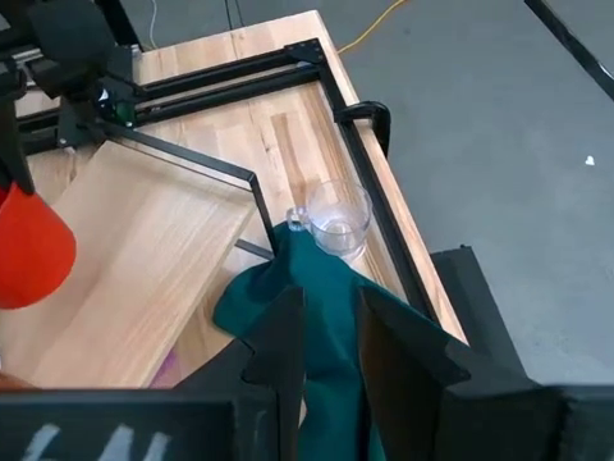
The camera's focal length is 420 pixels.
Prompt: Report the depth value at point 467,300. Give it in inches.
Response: Approximately 33.2in

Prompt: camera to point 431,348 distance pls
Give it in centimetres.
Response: Approximately 7.1cm

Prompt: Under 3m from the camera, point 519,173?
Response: Yes

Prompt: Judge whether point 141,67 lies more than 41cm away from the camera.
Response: Yes

